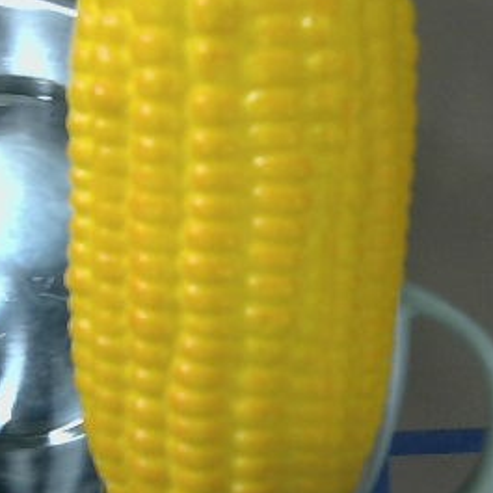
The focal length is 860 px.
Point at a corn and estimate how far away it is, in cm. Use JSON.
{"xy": [242, 88], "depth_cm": 11.6}
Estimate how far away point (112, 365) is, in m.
0.132
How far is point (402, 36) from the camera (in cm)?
12.5
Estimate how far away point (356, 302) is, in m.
0.129
